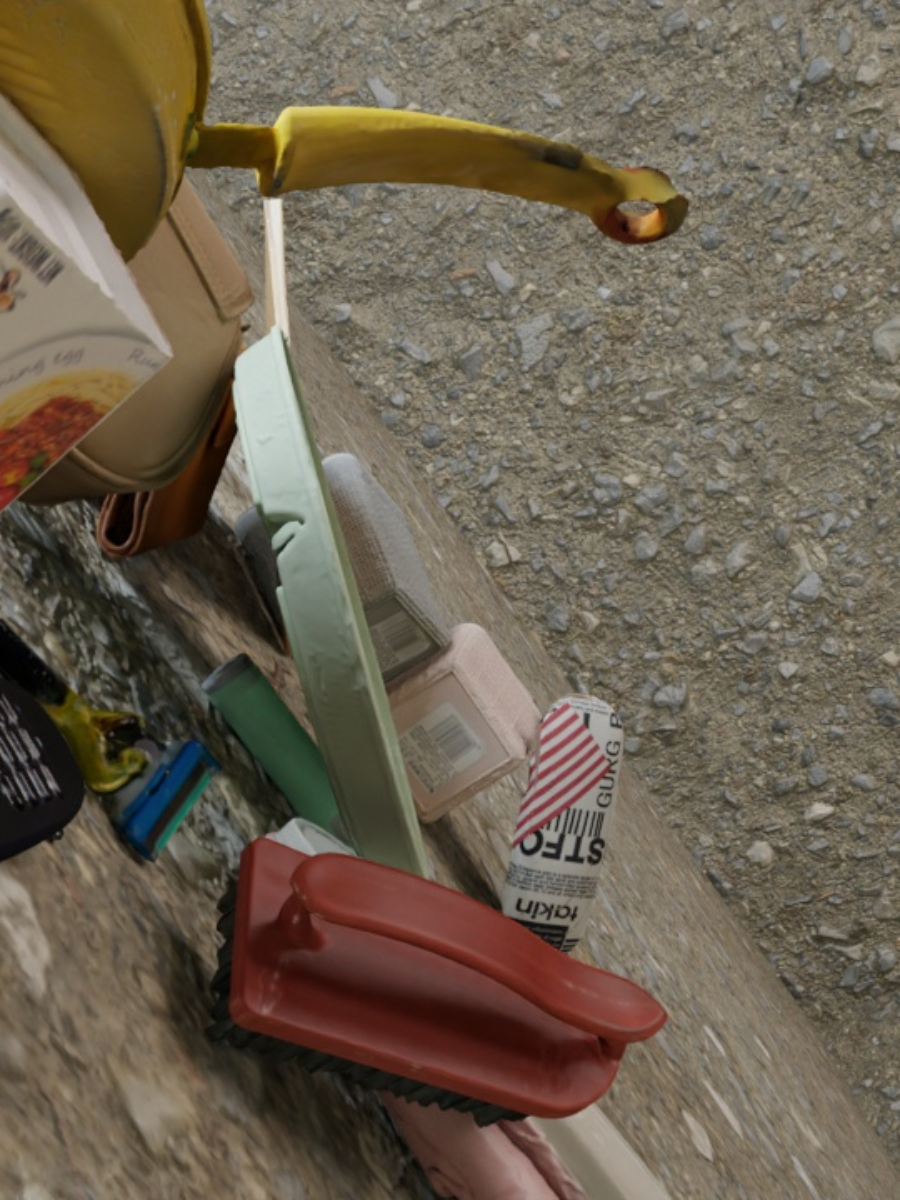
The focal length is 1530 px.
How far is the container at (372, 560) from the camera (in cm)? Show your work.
Opposite edges: (322, 458), (418, 670)
Physical span across the view ≈ 14.2 cm
Apparent span = sqrt((418 - 322)^2 + (670 - 458)^2) = 233 px
Depth = focal length * physical span / apparent span = 1530 * 14.2 / 233 = 93.2 cm
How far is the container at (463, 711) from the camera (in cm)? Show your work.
Opposite edges: (408, 784), (535, 703)
Physical span across the view ≈ 9.4 cm
Apparent span = sqrt((535 - 408)^2 + (784 - 703)^2) = 151 px
Depth = focal length * physical span / apparent span = 1530 * 9.4 / 151 = 95.2 cm
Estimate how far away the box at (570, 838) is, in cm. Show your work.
Opposite edges: (590, 696), (540, 936)
Physical span across the view ≈ 15.2 cm
Apparent span = sqrt((590 - 540)^2 + (936 - 696)^2) = 245 px
Depth = focal length * physical span / apparent span = 1530 * 15.2 / 245 = 94.9 cm
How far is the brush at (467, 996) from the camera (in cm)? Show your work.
Opposite edges: (223, 897), (651, 1037)
Physical span across the view ≈ 14.2 cm
Apparent span = sqrt((651 - 223)^2 + (1037 - 897)^2) = 450 px
Depth = focal length * physical span / apparent span = 1530 * 14.2 / 450 = 48.3 cm
